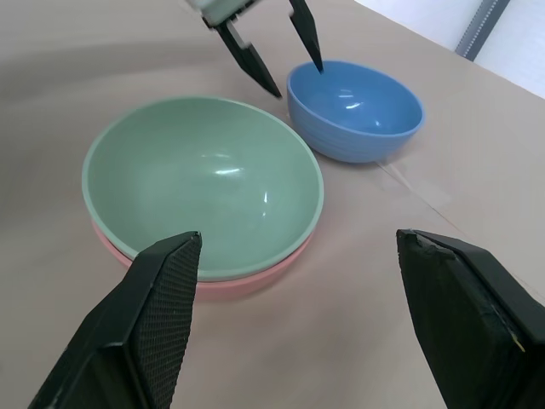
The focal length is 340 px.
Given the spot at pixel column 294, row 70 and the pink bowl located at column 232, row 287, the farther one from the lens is the spot at pixel column 294, row 70.
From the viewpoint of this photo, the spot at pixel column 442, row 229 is thirty centimetres away.
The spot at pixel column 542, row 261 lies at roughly twenty-nine centimetres from the camera.
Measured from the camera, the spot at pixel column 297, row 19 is twenty-nine centimetres away.
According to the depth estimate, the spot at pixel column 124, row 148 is twenty-two centimetres from the camera.
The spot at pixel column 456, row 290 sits seven centimetres from the camera.
